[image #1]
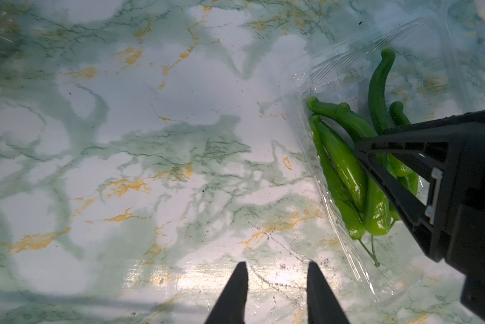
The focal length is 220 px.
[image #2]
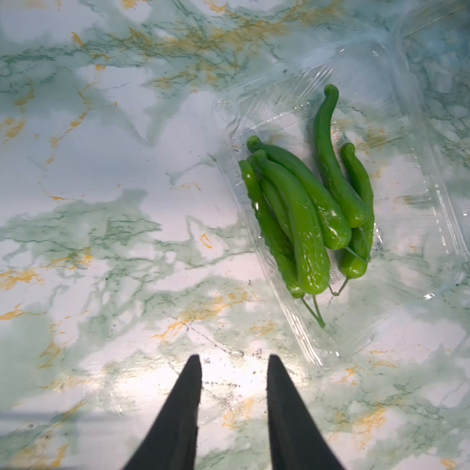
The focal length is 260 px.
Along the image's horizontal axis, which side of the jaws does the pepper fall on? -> Right
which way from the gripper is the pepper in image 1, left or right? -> Right
